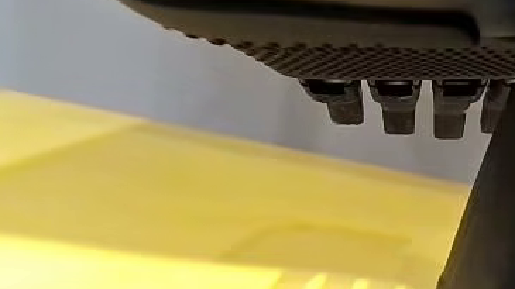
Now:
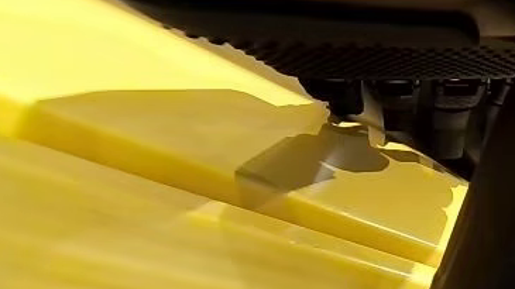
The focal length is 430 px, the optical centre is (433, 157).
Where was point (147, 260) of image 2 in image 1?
out of view
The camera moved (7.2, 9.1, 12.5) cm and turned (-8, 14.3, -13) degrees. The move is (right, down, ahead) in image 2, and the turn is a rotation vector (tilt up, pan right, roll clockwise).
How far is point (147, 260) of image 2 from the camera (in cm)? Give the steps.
Same point in image 1: out of view, so can't triangulate
Estimated depth ≈ 9.8 cm
